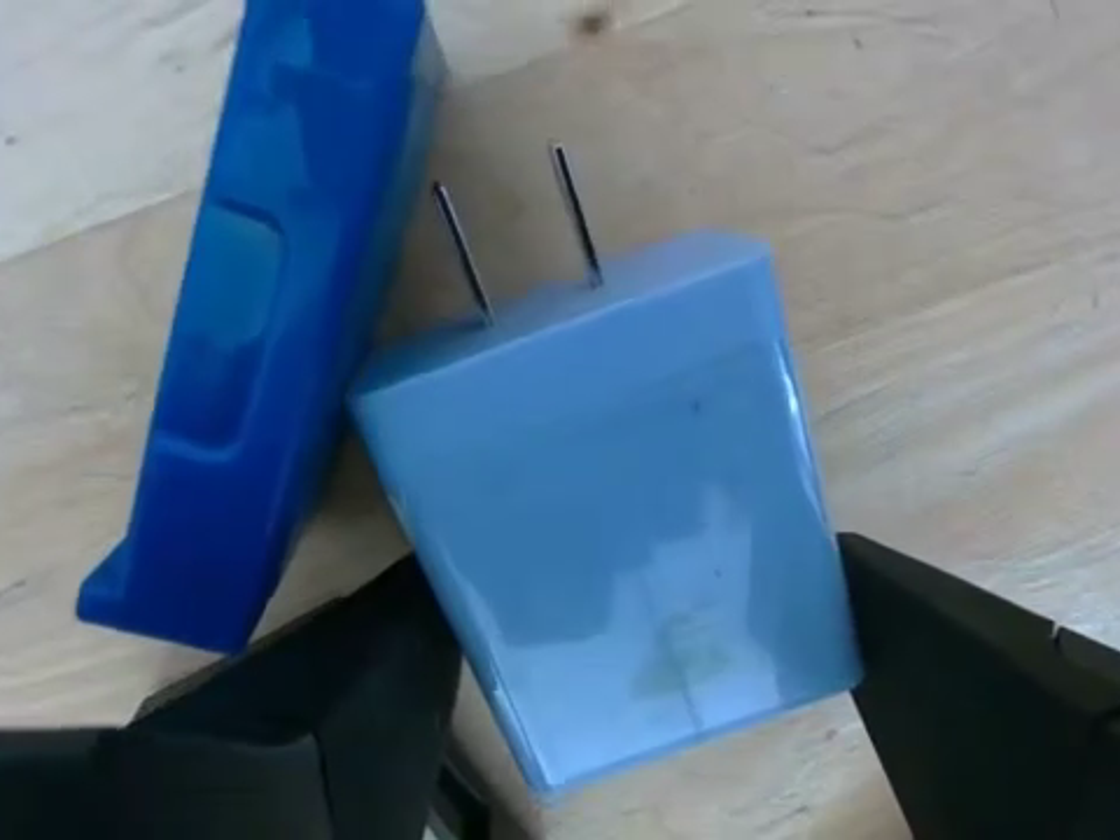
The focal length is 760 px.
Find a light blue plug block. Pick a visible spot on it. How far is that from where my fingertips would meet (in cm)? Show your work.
Where the fingertips would meet: pixel (641, 560), depth ≈ 11.0 cm
Light blue plug block: pixel (589, 435), depth ≈ 7.6 cm
Forward = object depth − fingertip depth = 7.6 − 11.0 = -3.4 cm
Right of the fingertips ≈ -0.8 cm
Down from the fingertips ≈ -1.8 cm
Total distance = √(forward² + right² + down²) = √((-3.4)² + (-0.8)² + (-1.8)²) = 3.9 cm
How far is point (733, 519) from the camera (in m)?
0.080
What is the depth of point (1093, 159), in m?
0.085
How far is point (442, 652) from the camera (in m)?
0.090
